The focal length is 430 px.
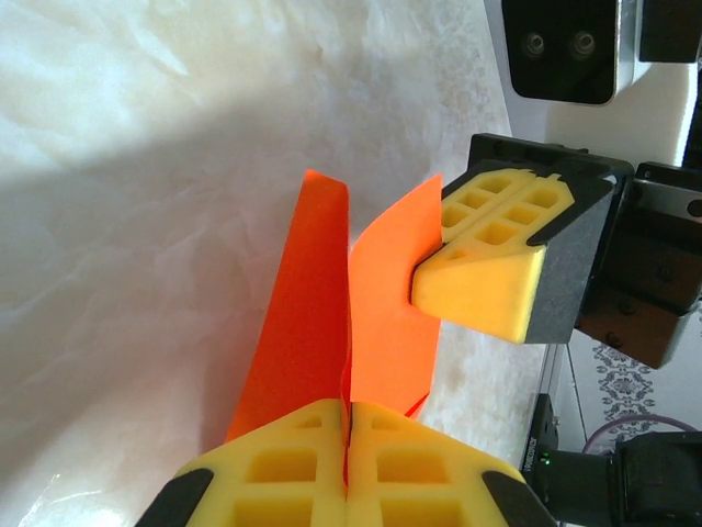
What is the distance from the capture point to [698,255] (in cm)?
13.8

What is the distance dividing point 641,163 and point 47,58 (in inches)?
7.57

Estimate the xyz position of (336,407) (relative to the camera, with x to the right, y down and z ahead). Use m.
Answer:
(-0.001, 0.028, 0.086)

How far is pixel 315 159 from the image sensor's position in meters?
0.19

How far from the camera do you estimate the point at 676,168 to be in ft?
0.49

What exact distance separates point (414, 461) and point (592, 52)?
141 millimetres

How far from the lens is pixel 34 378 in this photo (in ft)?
0.31

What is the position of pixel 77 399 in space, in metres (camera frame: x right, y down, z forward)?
(-0.062, 0.031, 0.100)

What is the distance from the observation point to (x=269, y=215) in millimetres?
160

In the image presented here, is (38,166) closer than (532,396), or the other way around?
(38,166)

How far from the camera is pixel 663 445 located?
0.36m

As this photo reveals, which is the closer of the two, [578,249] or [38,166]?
[38,166]

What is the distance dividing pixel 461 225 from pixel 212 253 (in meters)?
0.08

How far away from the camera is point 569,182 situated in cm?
14.5

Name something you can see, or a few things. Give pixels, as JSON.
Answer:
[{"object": "paper plane", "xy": [313, 329]}]

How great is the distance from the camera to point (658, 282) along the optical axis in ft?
0.49

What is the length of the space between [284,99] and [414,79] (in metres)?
0.14

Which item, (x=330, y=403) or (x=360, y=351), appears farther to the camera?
(x=360, y=351)
